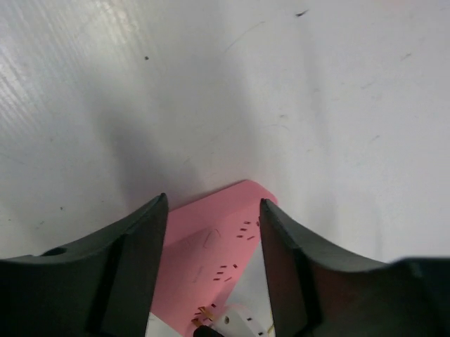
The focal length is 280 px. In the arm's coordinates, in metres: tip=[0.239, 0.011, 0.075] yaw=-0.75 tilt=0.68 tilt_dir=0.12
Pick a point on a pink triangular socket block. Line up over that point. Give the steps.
Pink triangular socket block: pixel (211, 240)
Where the gripper would land: (173, 162)
Offset right in the picture ≈ 0.014 m
Offset up in the picture ≈ -0.052 m
Picture right, in the arm's axes = (cos(yaw), sin(yaw)) = (cos(-0.75), sin(-0.75)) = (0.732, -0.682)
Picture up, in the arm's axes = (-sin(yaw), cos(yaw)) = (0.682, 0.732)
Move = offset right × picture right + offset up × picture up = 0.014 × (0.732, -0.682) + (-0.052) × (0.682, 0.732) = (-0.025, -0.048) m
Goal = tip + move = (0.239, 0.011) + (-0.025, -0.048) = (0.214, -0.037) m
Distance to move = √((-0.025)² + (-0.048)²) = 0.054 m
Lined up before the move (within 0.02 m)? 0.054 ≥ 0.02, so no
